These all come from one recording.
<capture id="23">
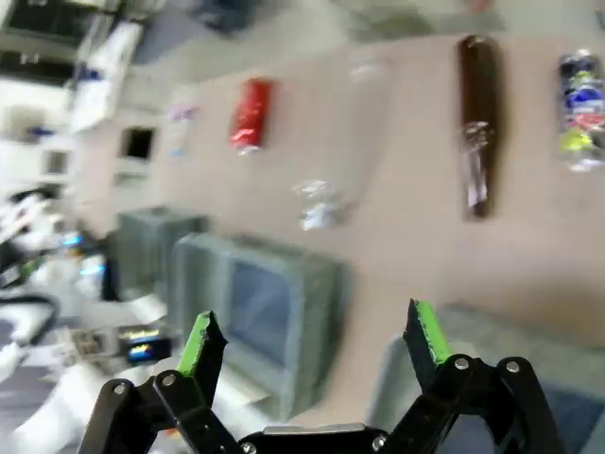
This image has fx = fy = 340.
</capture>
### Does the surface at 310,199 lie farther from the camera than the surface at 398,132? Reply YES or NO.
YES

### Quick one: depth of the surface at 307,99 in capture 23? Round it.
Measured from the camera, the surface at 307,99 in capture 23 is 0.52 meters away.

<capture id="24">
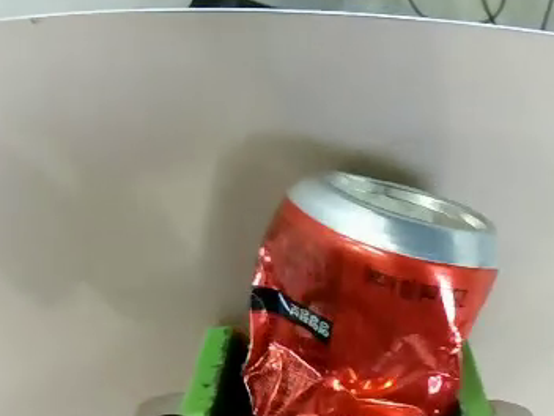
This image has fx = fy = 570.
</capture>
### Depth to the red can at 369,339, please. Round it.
The distance from the camera to the red can at 369,339 comes out to 0.11 meters.

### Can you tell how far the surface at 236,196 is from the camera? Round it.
Along the camera's viewing axis, the surface at 236,196 is 0.14 meters out.

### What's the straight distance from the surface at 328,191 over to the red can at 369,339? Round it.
The actual distance between the surface at 328,191 and the red can at 369,339 is close to 0.03 meters.

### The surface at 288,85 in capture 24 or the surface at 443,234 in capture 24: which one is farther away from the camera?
Between the surface at 288,85 in capture 24 and the surface at 443,234 in capture 24, the one lying at greater depth is the surface at 288,85 in capture 24.

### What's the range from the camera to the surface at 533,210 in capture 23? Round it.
The surface at 533,210 in capture 23 appears at a camera distance of 0.30 meters.

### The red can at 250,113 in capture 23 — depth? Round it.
The red can at 250,113 in capture 23 sits 0.56 meters from the camera.

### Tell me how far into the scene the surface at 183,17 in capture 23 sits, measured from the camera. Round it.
Measured from the camera, the surface at 183,17 in capture 23 is 2.81 meters away.

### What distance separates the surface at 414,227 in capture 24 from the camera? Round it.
Along the camera's viewing axis, the surface at 414,227 in capture 24 is 0.10 meters out.

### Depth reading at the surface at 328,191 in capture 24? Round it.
The surface at 328,191 in capture 24 sits 0.11 meters from the camera.

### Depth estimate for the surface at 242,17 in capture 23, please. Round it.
Looking through the camera, the surface at 242,17 in capture 23 is about 2.14 meters away.

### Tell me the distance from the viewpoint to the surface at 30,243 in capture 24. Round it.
The surface at 30,243 in capture 24 lies at roughly 0.14 meters from the camera.

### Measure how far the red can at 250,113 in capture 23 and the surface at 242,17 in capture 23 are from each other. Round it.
The distance from the red can at 250,113 in capture 23 to the surface at 242,17 in capture 23 is 2.11 meters.

